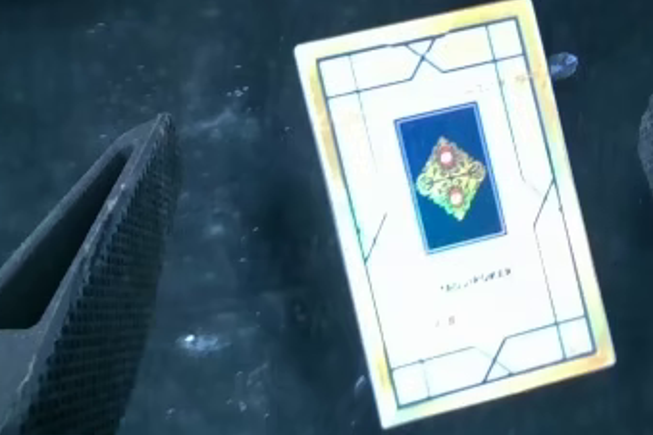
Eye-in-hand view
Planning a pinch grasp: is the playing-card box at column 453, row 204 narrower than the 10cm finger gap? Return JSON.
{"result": true}

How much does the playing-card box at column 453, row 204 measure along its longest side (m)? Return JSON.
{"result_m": 0.097}

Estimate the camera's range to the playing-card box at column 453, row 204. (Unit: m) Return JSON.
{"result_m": 0.157}

